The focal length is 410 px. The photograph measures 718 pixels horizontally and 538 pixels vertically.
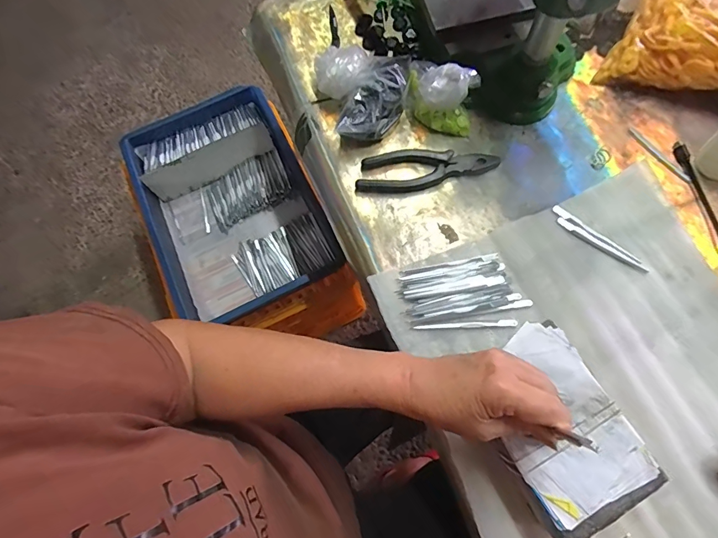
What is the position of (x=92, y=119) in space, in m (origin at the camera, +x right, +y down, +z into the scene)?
(-0.805, -0.451, 1.242)

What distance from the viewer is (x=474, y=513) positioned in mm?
377

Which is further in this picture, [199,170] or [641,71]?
[199,170]

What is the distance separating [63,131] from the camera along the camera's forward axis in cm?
123.0

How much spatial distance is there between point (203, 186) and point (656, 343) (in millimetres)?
768

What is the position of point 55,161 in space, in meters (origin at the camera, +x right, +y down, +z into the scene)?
(-0.875, -0.309, 1.185)

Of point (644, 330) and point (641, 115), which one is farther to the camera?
point (641, 115)

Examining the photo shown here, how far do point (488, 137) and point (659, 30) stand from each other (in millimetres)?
219

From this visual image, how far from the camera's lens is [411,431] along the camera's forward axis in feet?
1.773

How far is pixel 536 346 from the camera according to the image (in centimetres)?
36.5

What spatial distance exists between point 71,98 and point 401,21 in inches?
45.97

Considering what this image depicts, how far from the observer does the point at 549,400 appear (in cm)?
27.6

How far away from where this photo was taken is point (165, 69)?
1.259m

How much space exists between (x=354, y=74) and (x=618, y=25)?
1.171ft

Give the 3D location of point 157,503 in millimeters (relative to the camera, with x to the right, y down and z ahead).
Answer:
(-101, 117, 206)

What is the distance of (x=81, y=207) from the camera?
3.737 ft

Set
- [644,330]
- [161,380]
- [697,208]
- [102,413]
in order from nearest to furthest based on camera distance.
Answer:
[102,413], [161,380], [644,330], [697,208]

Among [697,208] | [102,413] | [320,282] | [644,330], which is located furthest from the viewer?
[320,282]

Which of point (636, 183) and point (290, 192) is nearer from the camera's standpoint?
point (636, 183)

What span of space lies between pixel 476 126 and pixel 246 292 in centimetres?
48.0

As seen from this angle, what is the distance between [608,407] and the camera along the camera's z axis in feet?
1.140

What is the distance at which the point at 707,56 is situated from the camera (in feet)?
1.501

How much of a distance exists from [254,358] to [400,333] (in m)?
0.172
